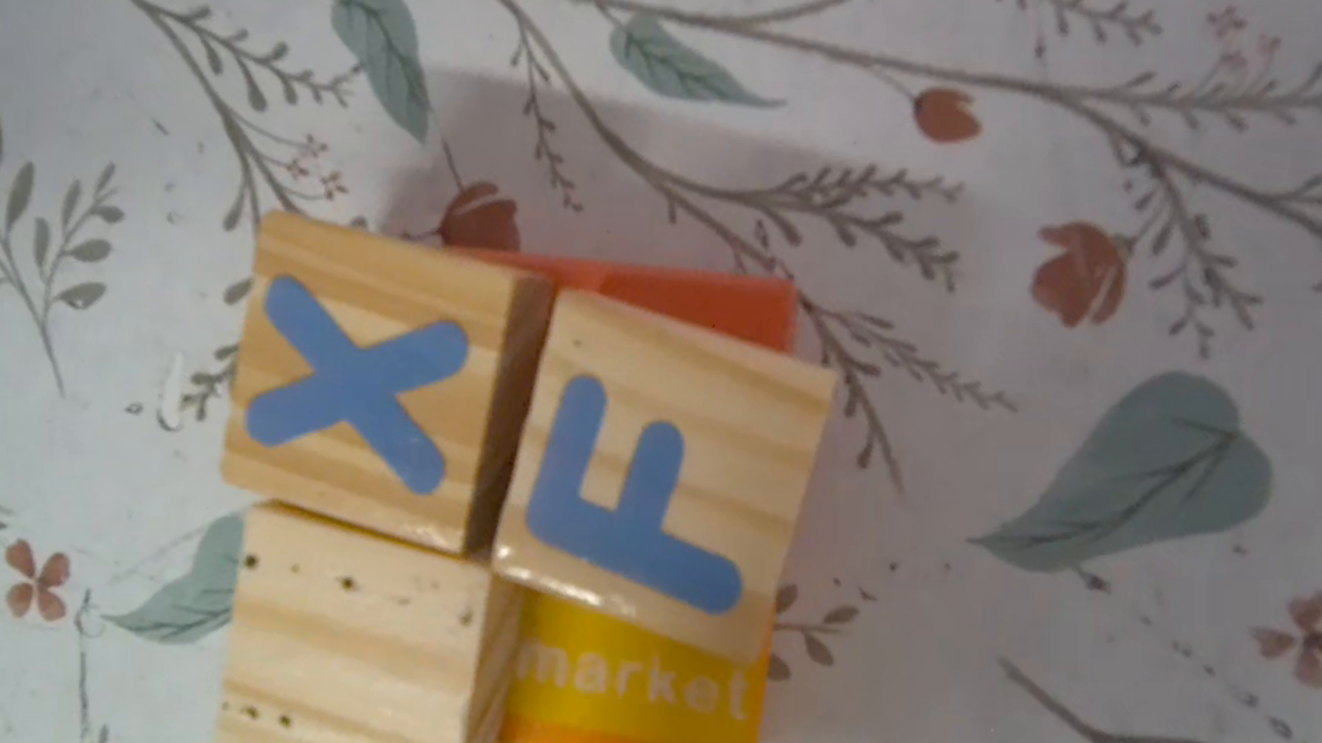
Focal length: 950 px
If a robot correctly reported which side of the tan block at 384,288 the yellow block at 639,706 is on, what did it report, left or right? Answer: right
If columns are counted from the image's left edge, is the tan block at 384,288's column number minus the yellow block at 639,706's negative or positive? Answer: negative
